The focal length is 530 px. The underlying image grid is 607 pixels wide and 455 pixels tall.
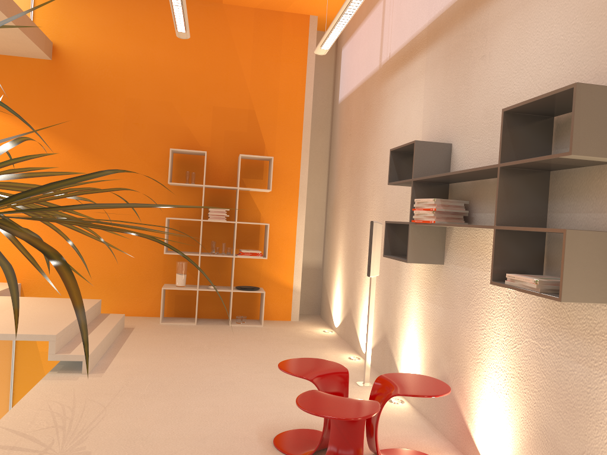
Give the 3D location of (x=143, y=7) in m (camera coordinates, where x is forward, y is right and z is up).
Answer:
(6.24, -1.90, 2.60)

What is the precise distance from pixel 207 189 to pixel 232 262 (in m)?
0.94

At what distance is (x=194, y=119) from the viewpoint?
637 cm

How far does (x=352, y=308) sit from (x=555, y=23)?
3621mm

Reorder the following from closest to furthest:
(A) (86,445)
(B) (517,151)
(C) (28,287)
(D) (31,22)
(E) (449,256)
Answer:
(B) (517,151) → (A) (86,445) → (E) (449,256) → (D) (31,22) → (C) (28,287)

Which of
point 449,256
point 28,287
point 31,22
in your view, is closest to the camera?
point 449,256

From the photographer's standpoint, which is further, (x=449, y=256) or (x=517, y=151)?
(x=449, y=256)

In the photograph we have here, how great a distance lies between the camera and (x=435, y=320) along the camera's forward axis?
3499mm

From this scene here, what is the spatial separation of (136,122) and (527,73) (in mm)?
4808

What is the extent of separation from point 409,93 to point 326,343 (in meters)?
2.73

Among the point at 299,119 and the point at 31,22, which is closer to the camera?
the point at 31,22

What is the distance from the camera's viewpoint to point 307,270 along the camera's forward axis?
282 inches

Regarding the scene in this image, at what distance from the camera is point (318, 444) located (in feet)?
9.24

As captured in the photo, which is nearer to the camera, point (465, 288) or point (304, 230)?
point (465, 288)

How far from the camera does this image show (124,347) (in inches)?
192

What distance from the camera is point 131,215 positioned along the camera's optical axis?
628 centimetres

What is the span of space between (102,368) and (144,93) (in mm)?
3416

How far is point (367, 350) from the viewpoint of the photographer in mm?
4204

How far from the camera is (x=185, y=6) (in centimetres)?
393

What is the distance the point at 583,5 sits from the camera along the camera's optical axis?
224cm

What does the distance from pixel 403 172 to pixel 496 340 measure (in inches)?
59.4

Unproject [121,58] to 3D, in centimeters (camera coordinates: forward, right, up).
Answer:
(621, -215, 199)

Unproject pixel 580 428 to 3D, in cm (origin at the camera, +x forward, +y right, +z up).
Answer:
(211, 111, -81)
